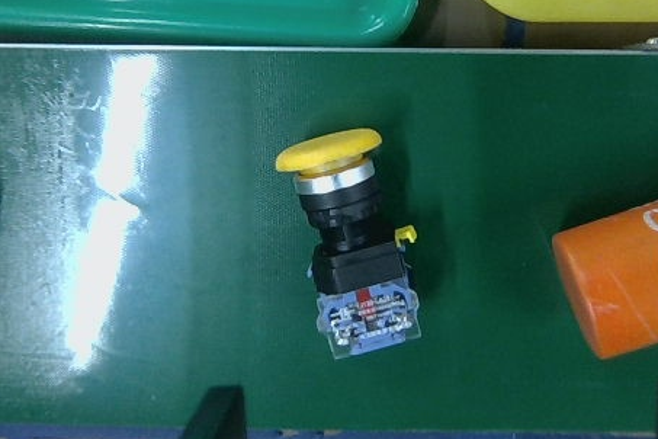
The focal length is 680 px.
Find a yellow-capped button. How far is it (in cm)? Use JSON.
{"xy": [330, 153], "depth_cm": 22.8}
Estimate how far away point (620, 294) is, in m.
0.219
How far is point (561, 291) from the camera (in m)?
0.262
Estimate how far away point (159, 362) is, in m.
0.266
